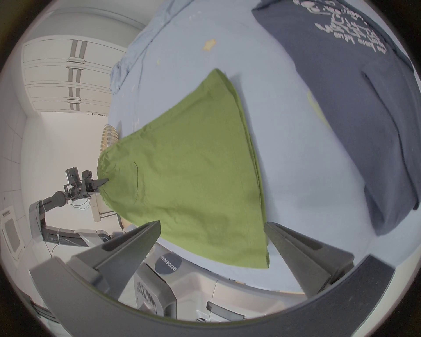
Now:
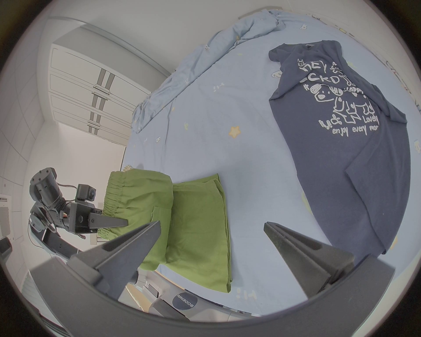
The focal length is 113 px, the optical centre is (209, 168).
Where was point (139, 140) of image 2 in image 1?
[118, 98]
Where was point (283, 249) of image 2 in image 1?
on the gripper
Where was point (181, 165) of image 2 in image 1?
[152, 101]
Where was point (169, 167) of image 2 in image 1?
[142, 109]
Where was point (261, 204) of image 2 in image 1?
[248, 113]
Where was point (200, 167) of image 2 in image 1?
[170, 94]
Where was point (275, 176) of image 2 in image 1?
[265, 74]
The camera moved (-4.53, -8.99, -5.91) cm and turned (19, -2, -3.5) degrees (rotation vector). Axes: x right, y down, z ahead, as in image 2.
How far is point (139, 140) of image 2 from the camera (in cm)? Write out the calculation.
Match in image 1: (118, 98)
Lens distortion: too large to triangulate
Depth ≈ 84.2 cm
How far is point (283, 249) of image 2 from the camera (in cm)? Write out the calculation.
Match in image 1: it moves with the camera, so can't triangulate
Depth ≈ 6.0 cm
